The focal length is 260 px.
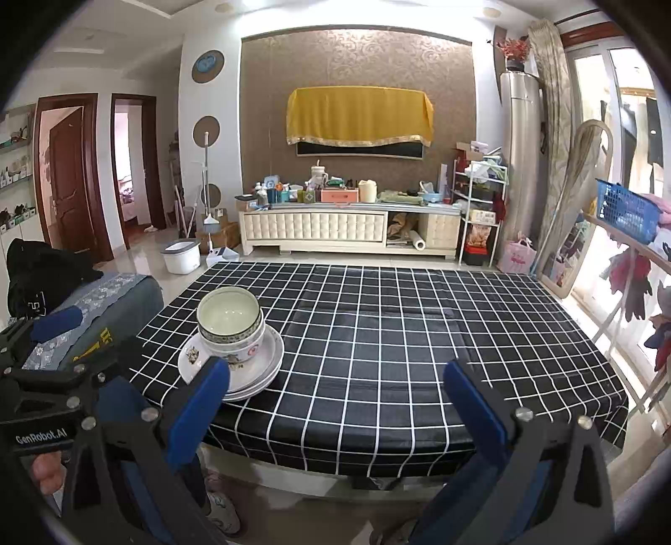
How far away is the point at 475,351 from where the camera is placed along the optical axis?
451 millimetres

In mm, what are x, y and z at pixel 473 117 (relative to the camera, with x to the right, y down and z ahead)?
(1203, -1464, 1652)

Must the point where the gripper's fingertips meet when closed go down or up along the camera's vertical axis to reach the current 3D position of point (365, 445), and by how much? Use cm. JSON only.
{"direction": "down", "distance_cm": 18.2}

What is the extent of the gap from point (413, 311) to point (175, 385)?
530 mm

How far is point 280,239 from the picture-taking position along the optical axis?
1.983 m

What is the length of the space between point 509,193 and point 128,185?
5.249m

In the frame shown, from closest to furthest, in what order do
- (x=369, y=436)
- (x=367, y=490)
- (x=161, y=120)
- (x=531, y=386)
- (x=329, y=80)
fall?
(x=369, y=436) → (x=531, y=386) → (x=367, y=490) → (x=329, y=80) → (x=161, y=120)

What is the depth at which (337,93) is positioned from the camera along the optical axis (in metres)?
1.643

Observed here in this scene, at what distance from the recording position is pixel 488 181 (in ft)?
5.182

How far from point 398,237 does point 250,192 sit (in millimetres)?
1394

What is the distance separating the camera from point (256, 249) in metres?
2.154

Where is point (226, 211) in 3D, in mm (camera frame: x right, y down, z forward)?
(-986, -649, 2085)

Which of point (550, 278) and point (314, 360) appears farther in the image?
point (550, 278)

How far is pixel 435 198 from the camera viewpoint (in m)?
1.920

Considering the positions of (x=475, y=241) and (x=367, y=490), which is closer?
(x=367, y=490)

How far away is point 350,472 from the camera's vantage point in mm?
321

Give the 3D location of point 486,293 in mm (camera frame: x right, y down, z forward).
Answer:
(435, 26, 651)

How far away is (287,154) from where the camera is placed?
1982 millimetres

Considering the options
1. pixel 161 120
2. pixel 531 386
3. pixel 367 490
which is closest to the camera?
pixel 531 386

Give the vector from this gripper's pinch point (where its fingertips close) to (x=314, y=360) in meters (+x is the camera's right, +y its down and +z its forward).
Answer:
(-0.041, 0.101, 0.318)

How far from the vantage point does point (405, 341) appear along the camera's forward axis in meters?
0.490

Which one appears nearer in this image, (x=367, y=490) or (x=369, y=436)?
(x=369, y=436)

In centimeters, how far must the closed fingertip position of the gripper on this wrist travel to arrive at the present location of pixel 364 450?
25.4

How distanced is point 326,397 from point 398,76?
2.315 m

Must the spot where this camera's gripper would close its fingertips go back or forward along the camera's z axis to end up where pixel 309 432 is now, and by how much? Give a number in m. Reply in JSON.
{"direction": "forward", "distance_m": 0.185}

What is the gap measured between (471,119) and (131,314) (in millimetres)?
2622

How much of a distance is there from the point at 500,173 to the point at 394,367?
1872mm
